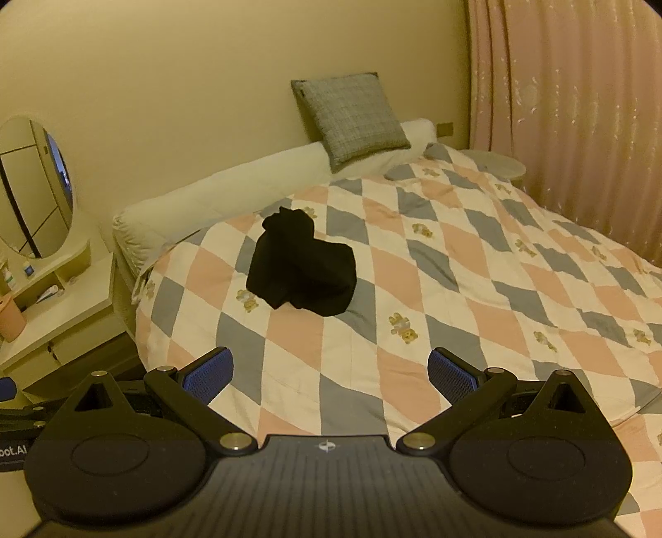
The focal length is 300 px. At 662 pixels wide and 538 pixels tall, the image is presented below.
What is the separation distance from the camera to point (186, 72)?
2.791ft

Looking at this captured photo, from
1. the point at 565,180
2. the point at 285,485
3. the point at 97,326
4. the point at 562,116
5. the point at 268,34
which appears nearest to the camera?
the point at 285,485

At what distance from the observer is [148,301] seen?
78.4 cm

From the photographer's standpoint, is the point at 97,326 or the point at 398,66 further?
the point at 398,66

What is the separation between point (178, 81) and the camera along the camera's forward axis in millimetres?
850

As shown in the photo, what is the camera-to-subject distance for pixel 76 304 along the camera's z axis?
75.6 cm

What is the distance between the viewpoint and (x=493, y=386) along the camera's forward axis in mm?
75

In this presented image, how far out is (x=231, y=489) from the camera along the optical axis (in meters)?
0.042

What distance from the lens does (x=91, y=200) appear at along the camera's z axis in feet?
2.817

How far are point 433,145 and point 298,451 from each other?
56.56 inches

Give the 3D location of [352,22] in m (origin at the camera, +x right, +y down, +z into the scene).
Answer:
(0.110, -1.184, 1.057)

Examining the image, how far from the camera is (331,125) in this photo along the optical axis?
1107 millimetres

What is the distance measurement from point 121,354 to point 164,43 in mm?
1249

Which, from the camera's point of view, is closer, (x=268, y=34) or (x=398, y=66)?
(x=268, y=34)

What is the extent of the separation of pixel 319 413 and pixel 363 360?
5.82 inches

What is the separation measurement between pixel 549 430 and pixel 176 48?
4.184 feet

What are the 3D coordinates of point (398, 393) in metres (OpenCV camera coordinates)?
(0.136, 0.226, 0.562)

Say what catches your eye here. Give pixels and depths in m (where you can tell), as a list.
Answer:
- checked quilt (455,269): 0.795 m
- long white bolster (224,195): 1.001 m
- white dressing table (58,315)
- crumpled black garment (302,267): 0.644 m
- grey cushion (352,118): 1.121 m
